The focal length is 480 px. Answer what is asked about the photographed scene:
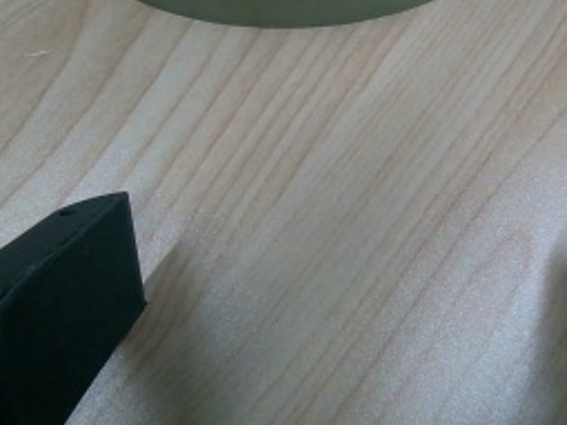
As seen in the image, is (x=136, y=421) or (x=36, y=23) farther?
(x=36, y=23)

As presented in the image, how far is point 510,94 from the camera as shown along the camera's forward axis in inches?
4.37

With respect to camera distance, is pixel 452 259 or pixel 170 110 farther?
pixel 170 110

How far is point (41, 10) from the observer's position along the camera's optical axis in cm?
13.4

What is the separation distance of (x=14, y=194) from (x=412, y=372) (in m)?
0.092

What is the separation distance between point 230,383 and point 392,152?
5.9 centimetres

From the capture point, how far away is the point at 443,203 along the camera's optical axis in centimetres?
10.2

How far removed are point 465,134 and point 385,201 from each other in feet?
0.085

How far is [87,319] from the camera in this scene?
0.245 feet

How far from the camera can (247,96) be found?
117 millimetres

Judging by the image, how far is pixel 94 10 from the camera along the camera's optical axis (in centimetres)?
13.2

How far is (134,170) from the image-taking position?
0.112 m

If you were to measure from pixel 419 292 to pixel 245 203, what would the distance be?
0.134 feet

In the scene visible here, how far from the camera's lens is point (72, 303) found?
7.2 centimetres

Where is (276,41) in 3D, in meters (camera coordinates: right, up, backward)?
(-0.001, 0.044, -0.123)

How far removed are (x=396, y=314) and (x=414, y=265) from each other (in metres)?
0.011

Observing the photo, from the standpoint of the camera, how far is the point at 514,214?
99 mm

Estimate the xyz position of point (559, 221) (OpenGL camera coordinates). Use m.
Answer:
(0.059, -0.002, -0.098)

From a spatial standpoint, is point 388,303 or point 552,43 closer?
point 388,303

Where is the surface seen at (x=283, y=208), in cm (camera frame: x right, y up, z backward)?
(0.0, 0.1, -10.5)

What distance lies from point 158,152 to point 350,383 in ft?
0.214
